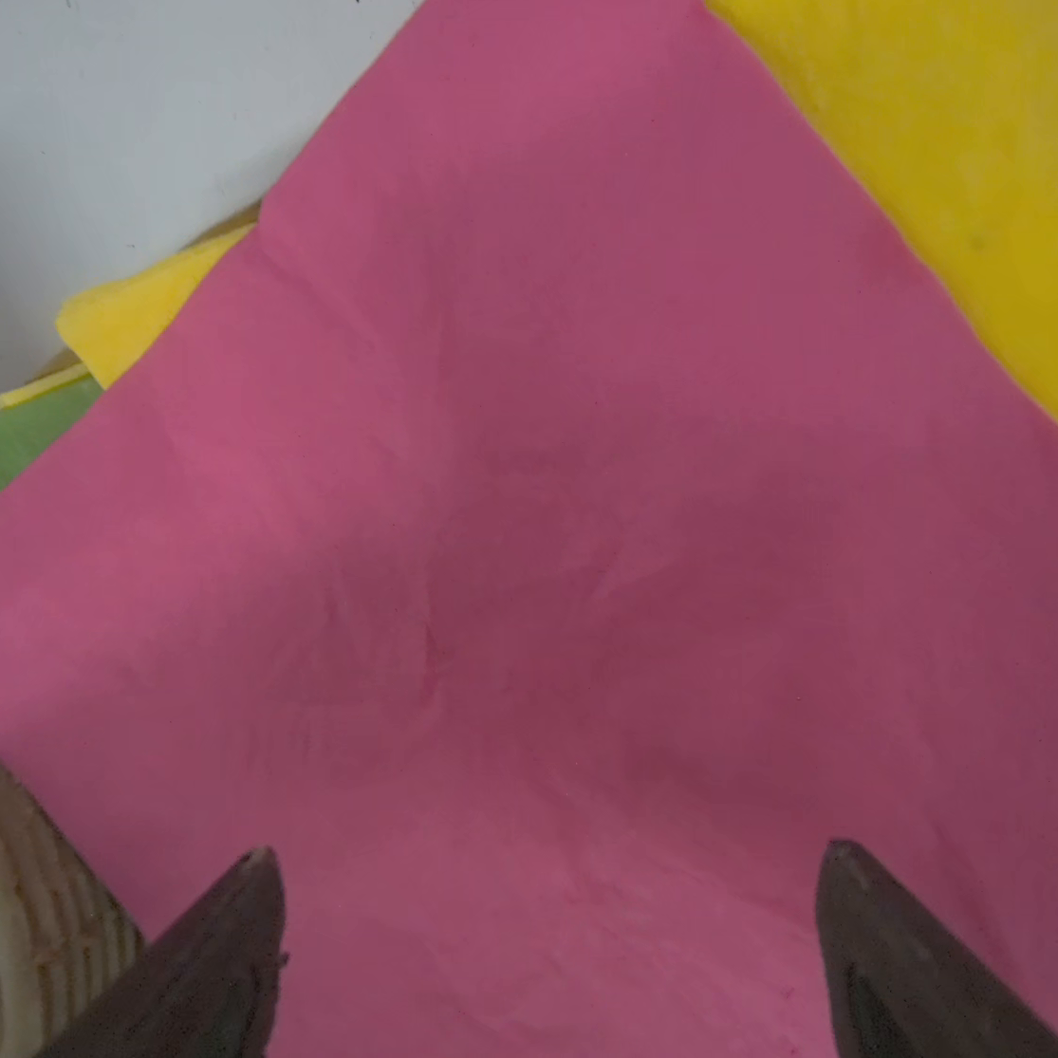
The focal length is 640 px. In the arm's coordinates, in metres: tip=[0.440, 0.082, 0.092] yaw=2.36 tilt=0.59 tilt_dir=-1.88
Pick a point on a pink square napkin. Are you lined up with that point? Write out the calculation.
Pink square napkin: at (542, 473)
Spot straight below the gripper: (552, 829)
Error right in the picture ~ -0.001 m
Error up in the picture ~ 0.059 m
Picture right, in the arm's axes = (cos(yaw), sin(yaw)) = (cos(2.36), sin(2.36)) = (-0.710, 0.704)
Picture up, in the arm's axes = (-sin(yaw), cos(yaw)) = (-0.704, -0.710)
Move = error right * picture right + error up * picture up = -0.001 * (-0.710, 0.704) + 0.059 * (-0.704, -0.710) = (-0.041, -0.043) m
Goal = tip + move = (0.440, 0.082) + (-0.041, -0.043) = (0.399, 0.039) m
Distance to move = sqrt((-0.041)**2 + (-0.043)**2) = 0.059 m
Lined up (within 0.02 m)? 0.059 >= 0.02, so no
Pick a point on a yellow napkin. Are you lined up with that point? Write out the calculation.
Yellow napkin: at (988, 178)
Spot straight below the gripper: (552, 829)
Error right in the picture ~ 0.069 m
Error up in the picture ~ 0.101 m
Picture right, in the arm's axes = (cos(yaw), sin(yaw)) = (cos(2.36), sin(2.36)) = (-0.710, 0.704)
Picture up, in the arm's axes = (-sin(yaw), cos(yaw)) = (-0.704, -0.710)
Move = error right * picture right + error up * picture up = 0.069 * (-0.710, 0.704) + 0.101 * (-0.704, -0.710) = (-0.120, -0.023) m
Goal = tip + move = (0.440, 0.082) + (-0.120, -0.023) = (0.320, 0.059) m
Distance to move = sqrt((-0.120)**2 + (-0.023)**2) = 0.122 m
Lined up (within 0.02 m)? 0.122 >= 0.02, so no
